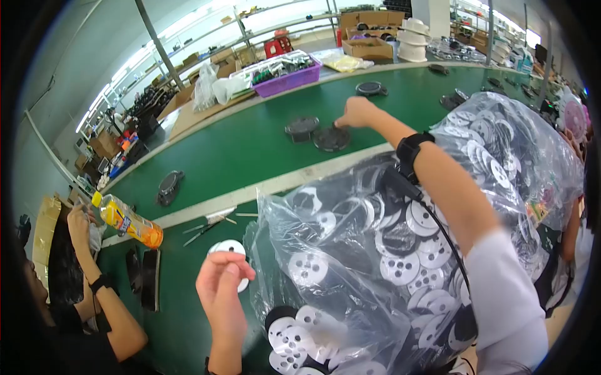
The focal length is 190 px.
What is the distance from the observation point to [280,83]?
0.610 meters

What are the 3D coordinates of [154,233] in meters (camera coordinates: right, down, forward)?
(-0.369, 0.119, 0.349)

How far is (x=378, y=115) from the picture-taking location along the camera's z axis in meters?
0.302

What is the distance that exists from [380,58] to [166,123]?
1197 millimetres

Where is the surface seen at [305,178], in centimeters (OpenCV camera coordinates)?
(-0.2, -1.2, 39.0)

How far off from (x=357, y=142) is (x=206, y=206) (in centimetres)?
40.7

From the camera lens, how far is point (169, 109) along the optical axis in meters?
1.414

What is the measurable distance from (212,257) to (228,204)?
0.703 ft

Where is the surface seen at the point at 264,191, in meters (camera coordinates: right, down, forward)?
(-0.087, 0.014, 0.391)

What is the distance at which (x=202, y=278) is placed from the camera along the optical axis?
0.179m

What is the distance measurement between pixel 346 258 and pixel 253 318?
17.7 centimetres

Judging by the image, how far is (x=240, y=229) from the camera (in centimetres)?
35.3

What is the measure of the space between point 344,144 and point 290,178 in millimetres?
152

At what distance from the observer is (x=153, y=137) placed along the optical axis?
0.835 meters

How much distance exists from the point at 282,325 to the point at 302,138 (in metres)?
0.396

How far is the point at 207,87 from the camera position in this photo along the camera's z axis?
71.9 centimetres

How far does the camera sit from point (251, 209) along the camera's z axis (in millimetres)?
374

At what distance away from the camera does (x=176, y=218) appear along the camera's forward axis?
0.400 m
